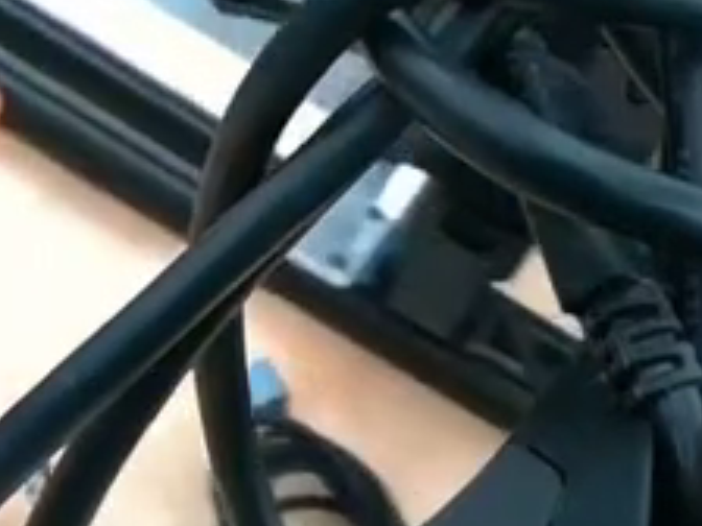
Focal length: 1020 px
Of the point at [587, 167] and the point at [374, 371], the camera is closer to the point at [587, 167].
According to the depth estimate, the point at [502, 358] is 0.44 metres from the camera.
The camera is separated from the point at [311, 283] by 0.44 metres.
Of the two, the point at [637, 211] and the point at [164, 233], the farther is the point at [164, 233].
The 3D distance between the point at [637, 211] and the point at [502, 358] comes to 0.37 metres.
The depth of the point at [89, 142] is 0.45 metres.
